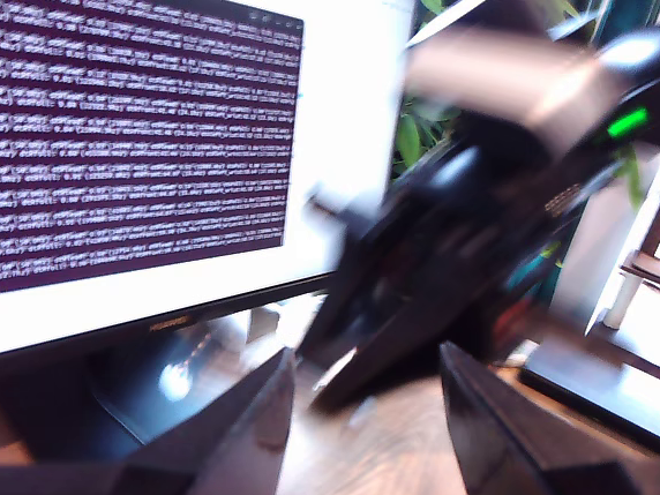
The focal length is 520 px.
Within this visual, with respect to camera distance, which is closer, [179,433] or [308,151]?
[179,433]

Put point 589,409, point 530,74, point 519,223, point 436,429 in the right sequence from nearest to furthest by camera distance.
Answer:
point 530,74, point 519,223, point 436,429, point 589,409

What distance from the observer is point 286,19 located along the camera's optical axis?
1.404 ft

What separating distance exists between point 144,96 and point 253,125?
0.309ft

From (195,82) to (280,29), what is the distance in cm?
8.9

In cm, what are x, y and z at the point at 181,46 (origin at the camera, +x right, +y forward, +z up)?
(-10.4, 37.6, 14.2)

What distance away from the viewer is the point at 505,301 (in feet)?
0.711

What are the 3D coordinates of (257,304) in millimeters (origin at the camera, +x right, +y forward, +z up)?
(-69, 505, -55)

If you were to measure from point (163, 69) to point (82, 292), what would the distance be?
0.166 meters

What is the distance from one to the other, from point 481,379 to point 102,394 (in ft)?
1.576

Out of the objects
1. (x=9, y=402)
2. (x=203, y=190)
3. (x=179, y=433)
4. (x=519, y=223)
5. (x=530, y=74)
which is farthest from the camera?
(x=9, y=402)

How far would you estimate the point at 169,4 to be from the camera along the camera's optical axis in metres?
0.360

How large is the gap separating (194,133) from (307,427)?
30.7cm

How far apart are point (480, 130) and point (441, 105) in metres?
0.020

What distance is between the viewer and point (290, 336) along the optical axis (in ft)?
1.987

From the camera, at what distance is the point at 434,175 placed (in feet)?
0.833

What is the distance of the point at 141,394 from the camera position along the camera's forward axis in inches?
20.29

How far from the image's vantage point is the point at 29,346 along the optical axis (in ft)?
1.192

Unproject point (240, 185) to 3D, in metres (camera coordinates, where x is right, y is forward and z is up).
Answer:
(-0.075, 0.443, 0.053)

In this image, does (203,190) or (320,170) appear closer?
(203,190)

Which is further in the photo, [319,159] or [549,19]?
[319,159]

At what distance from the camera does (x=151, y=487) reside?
6.4cm

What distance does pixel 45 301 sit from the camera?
36.1cm
